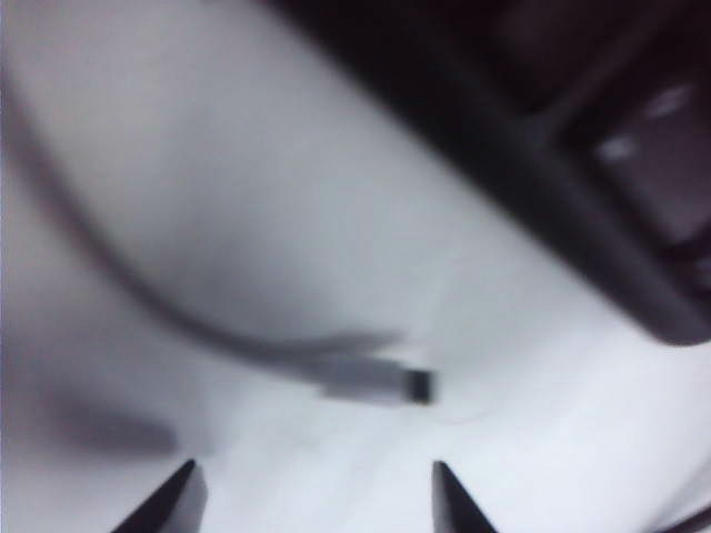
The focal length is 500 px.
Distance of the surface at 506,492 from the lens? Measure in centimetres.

It's roughly 14.9 cm from the lens.

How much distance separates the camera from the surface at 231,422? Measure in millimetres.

The camera is 105 mm from the surface at 231,422.

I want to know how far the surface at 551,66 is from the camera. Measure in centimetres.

It's about 6.8 cm away.

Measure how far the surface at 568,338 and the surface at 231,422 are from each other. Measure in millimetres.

Just about 80 mm.

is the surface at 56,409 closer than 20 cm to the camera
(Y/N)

Y

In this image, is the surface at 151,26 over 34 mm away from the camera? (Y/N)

Y

